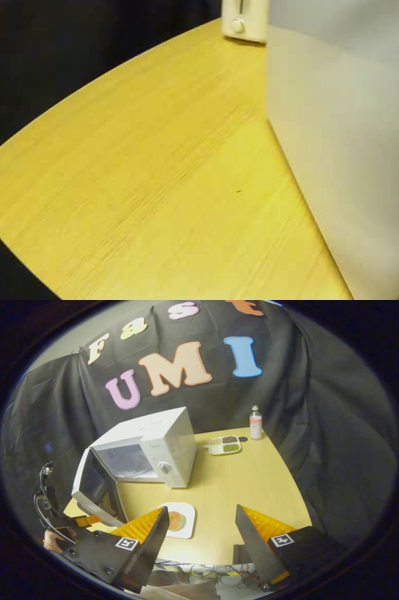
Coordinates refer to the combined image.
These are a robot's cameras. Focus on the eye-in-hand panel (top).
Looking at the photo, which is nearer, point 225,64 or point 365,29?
point 365,29

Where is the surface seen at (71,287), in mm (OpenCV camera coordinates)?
(-131, 134, 271)

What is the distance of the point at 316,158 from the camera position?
0.24m

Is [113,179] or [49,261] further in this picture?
[113,179]

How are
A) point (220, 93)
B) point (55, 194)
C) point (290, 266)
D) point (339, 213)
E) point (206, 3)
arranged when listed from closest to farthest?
point (339, 213), point (290, 266), point (55, 194), point (220, 93), point (206, 3)

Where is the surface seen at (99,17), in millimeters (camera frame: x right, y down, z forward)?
(-249, -332, 676)

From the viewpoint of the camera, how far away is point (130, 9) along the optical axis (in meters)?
0.75

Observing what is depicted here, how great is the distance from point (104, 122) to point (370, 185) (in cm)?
38.8

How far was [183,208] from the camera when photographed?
331mm

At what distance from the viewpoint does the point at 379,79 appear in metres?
0.14

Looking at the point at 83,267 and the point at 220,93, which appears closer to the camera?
the point at 83,267

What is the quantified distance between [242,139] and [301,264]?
0.630ft

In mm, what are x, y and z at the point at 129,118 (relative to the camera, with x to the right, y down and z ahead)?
(-102, -50, 463)

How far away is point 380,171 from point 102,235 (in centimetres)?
26.7

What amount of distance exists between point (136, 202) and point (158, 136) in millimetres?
115

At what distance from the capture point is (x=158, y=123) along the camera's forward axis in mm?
447

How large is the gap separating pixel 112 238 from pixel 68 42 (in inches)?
20.86

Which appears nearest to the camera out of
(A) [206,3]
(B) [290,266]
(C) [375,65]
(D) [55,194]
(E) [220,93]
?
(C) [375,65]

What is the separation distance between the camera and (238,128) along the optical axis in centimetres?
42.2

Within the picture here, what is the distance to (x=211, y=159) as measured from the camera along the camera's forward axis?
382 millimetres

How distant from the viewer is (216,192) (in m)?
0.34

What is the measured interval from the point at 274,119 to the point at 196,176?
114 millimetres

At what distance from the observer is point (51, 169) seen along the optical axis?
40.0 centimetres
